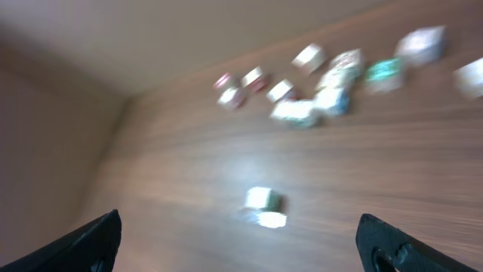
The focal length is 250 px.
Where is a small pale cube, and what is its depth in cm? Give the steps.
Position in the image: (309, 60)
Endpoints: (300, 69), (321, 48)
Size in the image = sqrt((321 - 300)^2 + (69 - 48)^2) = 30 px
Real size ≈ 5.4 cm
Depth = focal length * real size / size in the image = 250 * 5.4 / 30 = 45.0 cm
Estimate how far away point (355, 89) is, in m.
0.374
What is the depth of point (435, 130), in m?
0.287
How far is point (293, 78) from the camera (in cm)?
46.4
